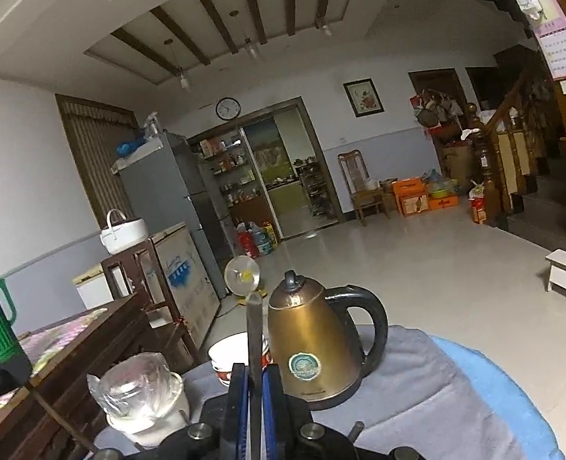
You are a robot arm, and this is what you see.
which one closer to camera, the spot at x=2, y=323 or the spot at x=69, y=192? spot at x=2, y=323
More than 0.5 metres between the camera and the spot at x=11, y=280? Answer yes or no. Yes.
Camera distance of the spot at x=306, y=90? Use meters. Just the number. 4.36
